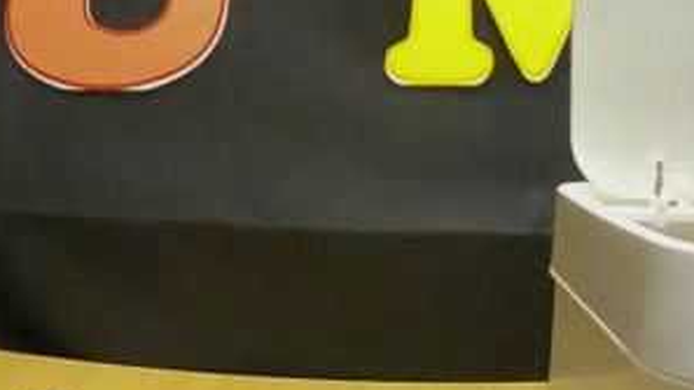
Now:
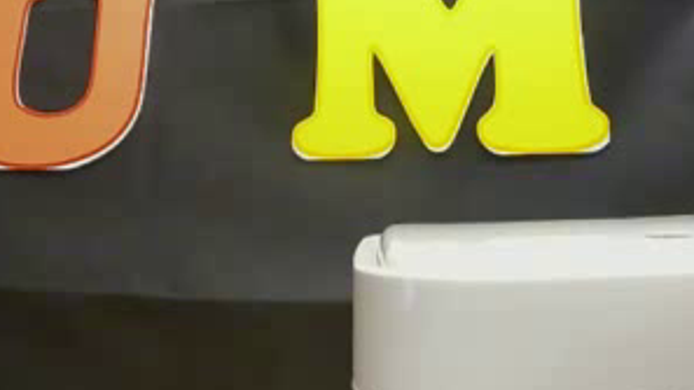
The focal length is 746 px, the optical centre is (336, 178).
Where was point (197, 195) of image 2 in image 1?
[285, 118]
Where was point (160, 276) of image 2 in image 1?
[244, 206]
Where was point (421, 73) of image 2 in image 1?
[521, 1]
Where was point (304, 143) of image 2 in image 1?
[398, 68]
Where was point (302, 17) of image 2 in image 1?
out of view
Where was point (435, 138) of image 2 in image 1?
[534, 68]
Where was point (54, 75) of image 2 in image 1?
out of view
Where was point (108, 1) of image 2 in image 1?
out of view
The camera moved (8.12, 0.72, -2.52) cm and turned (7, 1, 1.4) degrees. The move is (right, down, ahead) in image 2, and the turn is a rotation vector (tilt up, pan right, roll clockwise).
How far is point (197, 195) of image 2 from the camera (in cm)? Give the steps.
Match in image 1: (285, 118)
Lens distortion: too large to triangulate
Depth ≈ 77.2 cm
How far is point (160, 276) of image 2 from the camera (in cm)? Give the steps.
Match in image 1: (244, 206)
Lens distortion: too large to triangulate
Depth ≈ 76.2 cm
